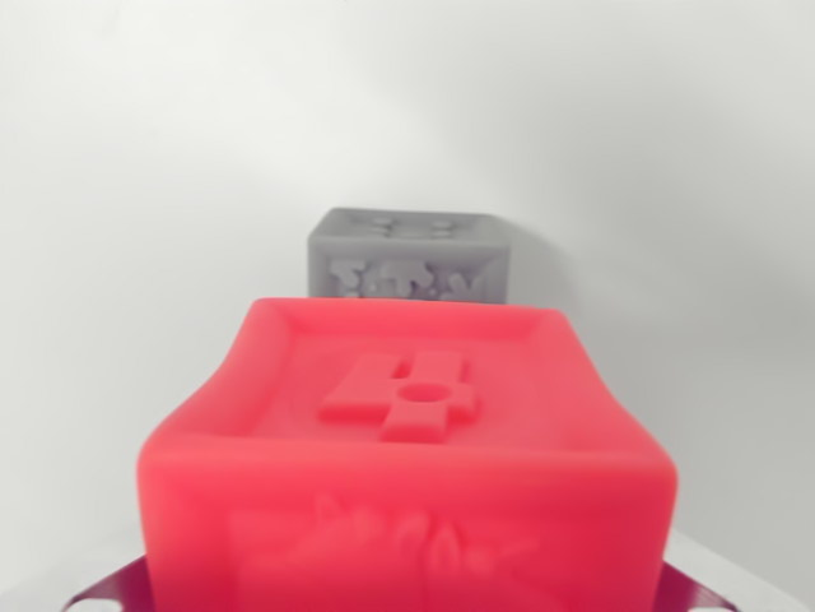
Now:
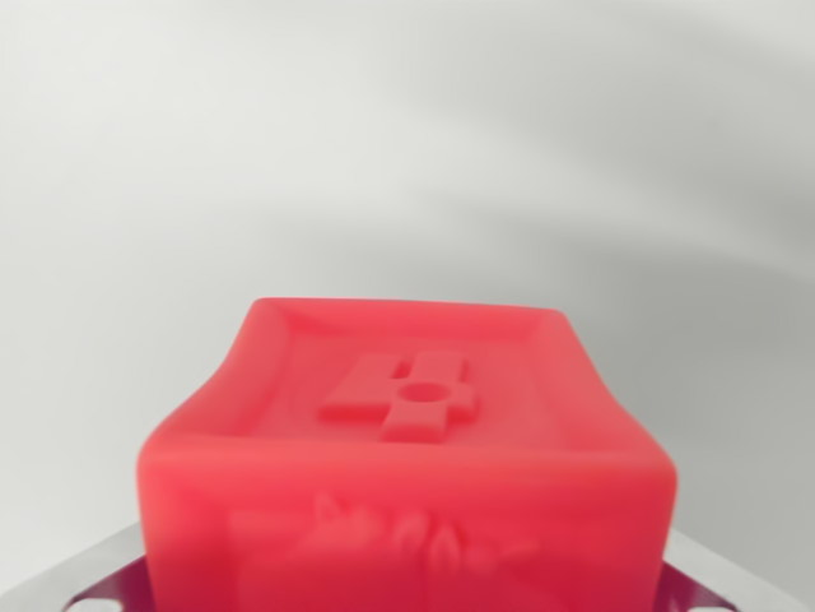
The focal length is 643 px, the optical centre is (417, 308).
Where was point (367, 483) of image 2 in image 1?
moved
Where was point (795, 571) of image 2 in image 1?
out of view
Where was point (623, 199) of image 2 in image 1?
out of view
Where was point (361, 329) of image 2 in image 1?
moved
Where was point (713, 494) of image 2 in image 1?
out of view
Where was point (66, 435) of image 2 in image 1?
out of view
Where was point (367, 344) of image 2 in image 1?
moved
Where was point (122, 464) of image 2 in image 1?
out of view
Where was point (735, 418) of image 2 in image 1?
out of view
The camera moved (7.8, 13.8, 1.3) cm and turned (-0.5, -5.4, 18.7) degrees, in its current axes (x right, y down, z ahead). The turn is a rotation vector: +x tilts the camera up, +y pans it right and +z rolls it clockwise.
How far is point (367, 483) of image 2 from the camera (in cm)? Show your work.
Match in image 1: it moved, so can't triangulate
Depth by eye ≈ 7.0 cm
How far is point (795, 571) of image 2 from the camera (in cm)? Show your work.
Match in image 1: out of view, so can't triangulate
Depth by eye ≈ 29.3 cm
